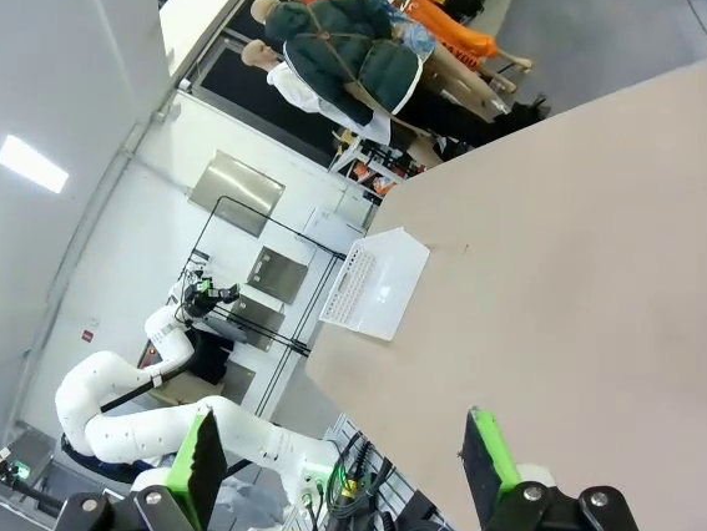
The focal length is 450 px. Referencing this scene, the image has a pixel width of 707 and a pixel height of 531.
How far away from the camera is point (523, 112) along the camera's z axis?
2415 millimetres

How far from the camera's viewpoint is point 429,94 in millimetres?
2159

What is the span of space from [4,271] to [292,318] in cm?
265.0

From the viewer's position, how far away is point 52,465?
354.2cm

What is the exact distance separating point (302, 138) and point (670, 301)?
14.721ft

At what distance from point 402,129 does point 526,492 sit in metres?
2.619

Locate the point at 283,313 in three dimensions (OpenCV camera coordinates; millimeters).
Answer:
(-670, 460, 4308)

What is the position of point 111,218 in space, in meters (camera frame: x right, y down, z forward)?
(-2.302, -0.472, 3.899)

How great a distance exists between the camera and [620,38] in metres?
1.962

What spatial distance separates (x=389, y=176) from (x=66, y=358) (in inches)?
133.92

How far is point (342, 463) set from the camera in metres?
1.009

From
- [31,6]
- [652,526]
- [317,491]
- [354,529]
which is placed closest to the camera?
[652,526]

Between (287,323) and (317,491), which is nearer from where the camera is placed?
(317,491)

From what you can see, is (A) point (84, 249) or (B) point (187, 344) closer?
(B) point (187, 344)

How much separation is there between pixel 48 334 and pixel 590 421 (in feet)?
14.794

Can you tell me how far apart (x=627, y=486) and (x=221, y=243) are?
13.588 feet

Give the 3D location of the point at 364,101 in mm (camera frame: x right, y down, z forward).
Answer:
(61, -841, 2225)

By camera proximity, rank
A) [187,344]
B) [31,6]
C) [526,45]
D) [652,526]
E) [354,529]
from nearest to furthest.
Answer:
[652,526] → [354,529] → [187,344] → [31,6] → [526,45]

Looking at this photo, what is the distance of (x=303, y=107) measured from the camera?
2413 mm

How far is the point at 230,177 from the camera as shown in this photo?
428.1 centimetres

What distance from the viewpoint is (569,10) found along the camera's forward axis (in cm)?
263.0

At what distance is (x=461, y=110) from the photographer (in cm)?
222.5

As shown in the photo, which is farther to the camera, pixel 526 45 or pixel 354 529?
pixel 526 45
